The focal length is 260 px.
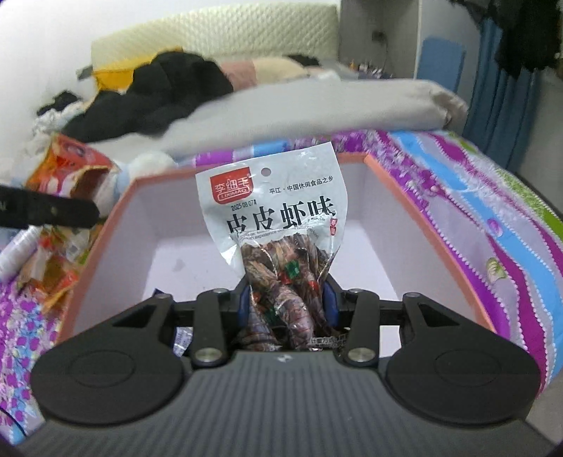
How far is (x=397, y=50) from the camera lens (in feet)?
4.916

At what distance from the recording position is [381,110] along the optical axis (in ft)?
2.118

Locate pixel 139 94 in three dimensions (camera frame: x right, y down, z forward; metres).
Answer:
(-0.492, -0.412, 0.705)

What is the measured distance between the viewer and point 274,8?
134.7 cm

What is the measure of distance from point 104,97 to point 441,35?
1985mm

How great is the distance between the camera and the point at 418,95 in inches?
27.85

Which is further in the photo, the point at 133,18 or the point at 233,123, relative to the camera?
the point at 133,18

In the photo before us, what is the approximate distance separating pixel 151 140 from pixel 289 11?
1.482 m

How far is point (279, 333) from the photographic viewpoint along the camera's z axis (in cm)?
11.0

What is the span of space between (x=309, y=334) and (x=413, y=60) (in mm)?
1923

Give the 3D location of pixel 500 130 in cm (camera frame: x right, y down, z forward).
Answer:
(170.8, -69.0, 147.3)

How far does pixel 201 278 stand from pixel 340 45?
1945 mm

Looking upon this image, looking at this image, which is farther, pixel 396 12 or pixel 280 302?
pixel 396 12

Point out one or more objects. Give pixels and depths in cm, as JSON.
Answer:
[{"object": "white shrimp-flavour packet", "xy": [278, 218], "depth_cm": 17.1}]

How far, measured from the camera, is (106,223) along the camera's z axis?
24.2 cm

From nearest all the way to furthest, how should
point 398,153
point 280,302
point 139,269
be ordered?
point 280,302
point 139,269
point 398,153

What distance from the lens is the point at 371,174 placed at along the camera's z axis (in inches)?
12.97

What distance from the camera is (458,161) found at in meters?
0.566
